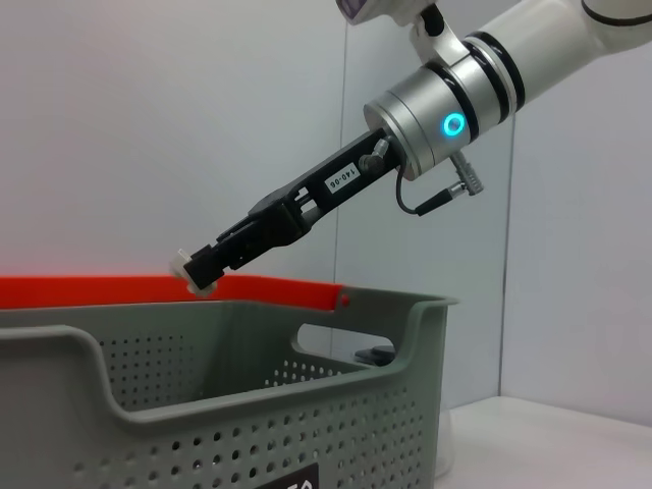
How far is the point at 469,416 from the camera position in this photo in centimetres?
85.0

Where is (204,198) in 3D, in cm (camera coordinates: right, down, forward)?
(-10.8, -4.7, 57.9)

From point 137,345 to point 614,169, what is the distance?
68.0 cm

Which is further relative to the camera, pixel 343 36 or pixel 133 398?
pixel 343 36

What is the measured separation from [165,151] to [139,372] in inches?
7.59

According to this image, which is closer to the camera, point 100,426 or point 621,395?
point 100,426

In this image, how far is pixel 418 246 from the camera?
31.66 inches

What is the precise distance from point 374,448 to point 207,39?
39.7 centimetres

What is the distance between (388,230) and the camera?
0.761 metres

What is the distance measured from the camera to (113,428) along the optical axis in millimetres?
240

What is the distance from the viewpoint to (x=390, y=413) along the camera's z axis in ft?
1.207

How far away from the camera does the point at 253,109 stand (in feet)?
2.006

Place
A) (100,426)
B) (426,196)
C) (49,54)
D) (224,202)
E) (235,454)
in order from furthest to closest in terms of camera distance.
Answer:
(426,196) → (224,202) → (49,54) → (235,454) → (100,426)

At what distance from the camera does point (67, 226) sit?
494mm

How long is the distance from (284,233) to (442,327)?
4.96 inches

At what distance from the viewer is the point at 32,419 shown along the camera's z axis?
22.1 cm

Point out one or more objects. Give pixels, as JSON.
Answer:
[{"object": "small white block", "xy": [182, 265]}]

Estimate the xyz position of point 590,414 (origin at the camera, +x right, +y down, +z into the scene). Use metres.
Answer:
(0.382, 0.234, 0.885)
